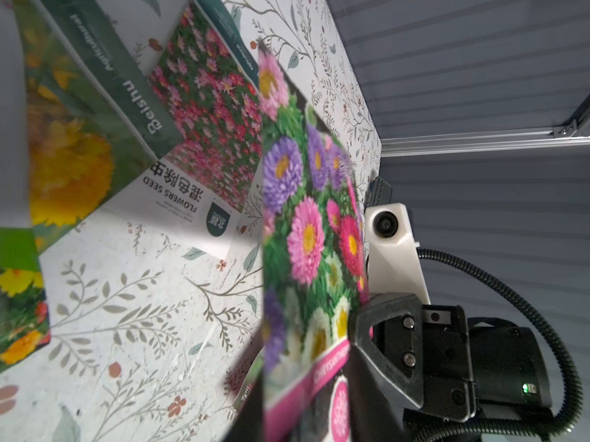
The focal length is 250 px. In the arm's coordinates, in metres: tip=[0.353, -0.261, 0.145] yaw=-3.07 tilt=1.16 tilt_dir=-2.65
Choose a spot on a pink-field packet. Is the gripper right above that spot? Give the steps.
Pink-field packet: at (200, 126)
Going straight down, the gripper lands at: (120, 302)
Error right in the image ≈ 0.059 m
Error up in the image ≈ 0.109 m
Image right, in the arm's axes = (cos(yaw), sin(yaw)) = (cos(-3.07), sin(-3.07)) = (-0.997, -0.072)
Image up, in the arm's axes = (-sin(yaw), cos(yaw)) = (0.072, -0.997)
Move = error right * image right + error up * image up = 0.059 * (-0.997, -0.072) + 0.109 * (0.072, -0.997) = (-0.051, -0.113) m
New position = tip + move = (0.353, -0.261) + (-0.051, -0.113) = (0.302, -0.374) m
Distance to move = sqrt((-0.051)^2 + (-0.113)^2) = 0.124 m
Lined up (within 0.02 m)? 0.124 >= 0.02, so no
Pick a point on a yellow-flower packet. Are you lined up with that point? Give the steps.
Yellow-flower packet: at (69, 164)
Going straight down, the gripper lands at: (120, 302)
Error right in the image ≈ -0.020 m
Error up in the image ≈ 0.075 m
Image right, in the arm's axes = (cos(yaw), sin(yaw)) = (cos(-3.07), sin(-3.07)) = (-0.997, -0.072)
Image up, in the arm's axes = (-sin(yaw), cos(yaw)) = (0.072, -0.997)
Move = error right * image right + error up * image up = -0.020 * (-0.997, -0.072) + 0.075 * (0.072, -0.997) = (0.025, -0.073) m
New position = tip + move = (0.353, -0.261) + (0.025, -0.073) = (0.378, -0.334) m
Distance to move = sqrt(0.025^2 + (-0.073)^2) = 0.077 m
Lined up (within 0.02 m)? 0.077 >= 0.02, so no
